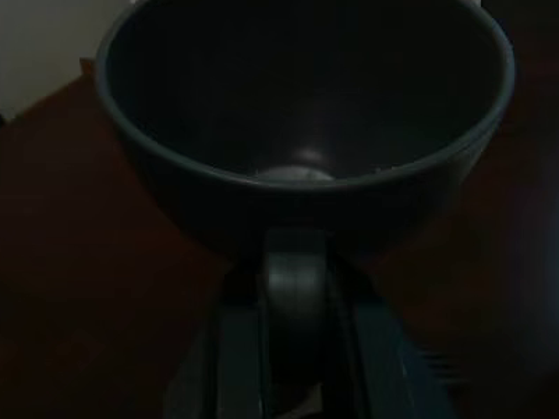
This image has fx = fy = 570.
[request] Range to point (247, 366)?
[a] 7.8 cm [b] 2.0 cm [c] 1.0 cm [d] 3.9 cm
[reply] a
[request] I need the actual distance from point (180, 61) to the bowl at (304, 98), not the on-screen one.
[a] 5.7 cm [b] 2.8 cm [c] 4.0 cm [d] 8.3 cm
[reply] c
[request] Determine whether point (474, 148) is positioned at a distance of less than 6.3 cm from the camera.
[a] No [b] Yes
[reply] a
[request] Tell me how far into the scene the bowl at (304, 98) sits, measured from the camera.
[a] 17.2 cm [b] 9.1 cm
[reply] a
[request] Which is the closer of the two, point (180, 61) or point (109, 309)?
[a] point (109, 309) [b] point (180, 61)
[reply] b
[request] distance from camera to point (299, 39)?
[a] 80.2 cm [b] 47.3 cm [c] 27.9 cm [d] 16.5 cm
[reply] d
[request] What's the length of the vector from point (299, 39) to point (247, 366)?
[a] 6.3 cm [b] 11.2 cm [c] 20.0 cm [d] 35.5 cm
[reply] b
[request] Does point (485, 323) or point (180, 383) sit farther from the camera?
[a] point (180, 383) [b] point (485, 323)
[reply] b
